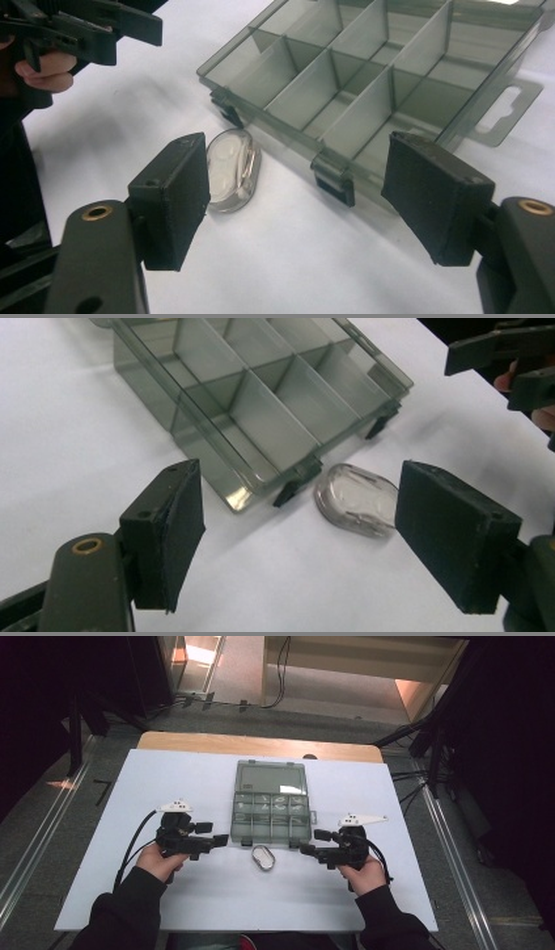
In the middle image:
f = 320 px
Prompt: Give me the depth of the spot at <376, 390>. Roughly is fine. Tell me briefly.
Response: Roughly 24 cm.

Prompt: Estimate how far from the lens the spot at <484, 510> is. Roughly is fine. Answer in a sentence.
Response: The spot at <484, 510> sits about 6 cm away.

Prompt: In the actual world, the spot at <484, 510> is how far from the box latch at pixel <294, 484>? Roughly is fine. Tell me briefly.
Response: Somewhere around 12 cm.

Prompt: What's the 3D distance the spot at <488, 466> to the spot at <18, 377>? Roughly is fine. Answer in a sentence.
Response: My estimate is 41 cm.

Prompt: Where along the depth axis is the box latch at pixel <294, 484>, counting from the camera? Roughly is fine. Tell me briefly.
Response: Somewhere near 17 cm.

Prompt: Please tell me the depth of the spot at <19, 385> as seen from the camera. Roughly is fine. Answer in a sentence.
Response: It's roughly 16 cm from the lens.

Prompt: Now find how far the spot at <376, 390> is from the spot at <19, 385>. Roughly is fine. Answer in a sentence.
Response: I'd say 23 cm.

